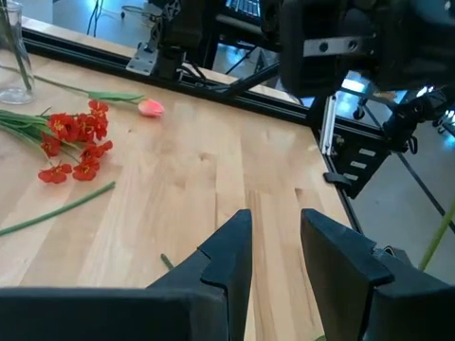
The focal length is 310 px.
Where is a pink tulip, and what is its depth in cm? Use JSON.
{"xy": [150, 107], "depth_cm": 56.4}
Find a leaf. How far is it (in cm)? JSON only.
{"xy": [116, 95], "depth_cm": 57.1}
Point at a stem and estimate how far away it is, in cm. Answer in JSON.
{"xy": [97, 193], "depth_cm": 40.1}
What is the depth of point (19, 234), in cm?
32.8
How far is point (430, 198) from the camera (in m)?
2.607
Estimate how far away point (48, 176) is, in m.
0.388
